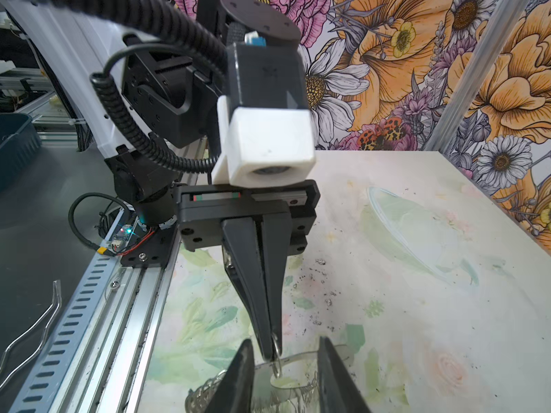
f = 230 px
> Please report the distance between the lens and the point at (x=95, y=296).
It's roughly 34.5 centimeters from the lens.
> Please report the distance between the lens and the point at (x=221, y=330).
It's roughly 31.5 centimeters from the lens.
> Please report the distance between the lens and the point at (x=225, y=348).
It's roughly 29.9 centimeters from the lens.
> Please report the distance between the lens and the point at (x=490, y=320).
It's roughly 33.5 centimeters from the lens.
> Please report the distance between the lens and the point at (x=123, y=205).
It's roughly 47.0 centimeters from the lens.
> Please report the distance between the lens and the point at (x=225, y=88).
It's roughly 9.4 centimeters from the lens.
